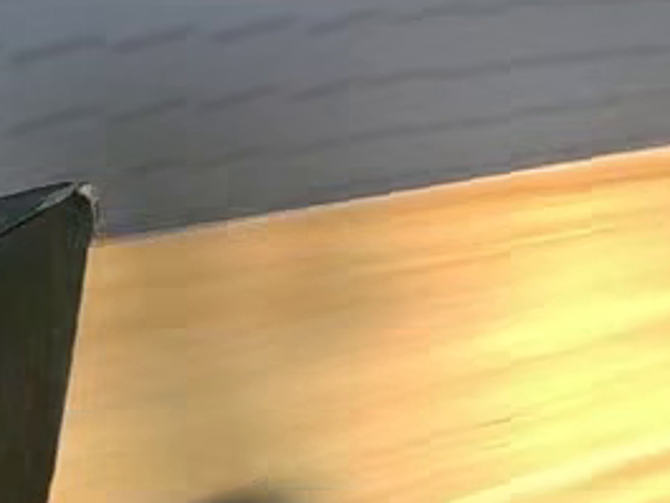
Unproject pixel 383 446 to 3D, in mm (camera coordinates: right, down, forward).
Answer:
(13, 51, 273)

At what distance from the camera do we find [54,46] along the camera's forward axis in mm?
220

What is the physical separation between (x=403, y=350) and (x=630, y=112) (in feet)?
0.368

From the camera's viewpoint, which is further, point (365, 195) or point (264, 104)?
point (365, 195)

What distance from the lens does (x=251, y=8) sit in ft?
0.746

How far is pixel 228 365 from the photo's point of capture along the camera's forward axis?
10.84 inches

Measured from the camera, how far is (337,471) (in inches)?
10.52

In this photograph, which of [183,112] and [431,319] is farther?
[431,319]

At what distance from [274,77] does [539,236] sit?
11.3 cm

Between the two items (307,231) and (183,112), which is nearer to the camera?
(183,112)

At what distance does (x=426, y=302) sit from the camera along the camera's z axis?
0.299 meters

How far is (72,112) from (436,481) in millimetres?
134

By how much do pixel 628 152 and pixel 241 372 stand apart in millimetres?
161

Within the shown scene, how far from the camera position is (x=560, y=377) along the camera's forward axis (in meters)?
0.296

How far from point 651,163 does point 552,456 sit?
0.394 feet

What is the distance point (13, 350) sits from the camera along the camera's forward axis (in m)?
0.083

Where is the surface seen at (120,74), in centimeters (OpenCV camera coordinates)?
(-5.1, -4.2, 23.3)

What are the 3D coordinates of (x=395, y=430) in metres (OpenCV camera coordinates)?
(0.016, 0.048, 0.276)

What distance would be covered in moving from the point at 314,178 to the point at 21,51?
0.103 m

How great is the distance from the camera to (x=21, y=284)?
0.085 m

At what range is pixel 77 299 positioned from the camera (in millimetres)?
104
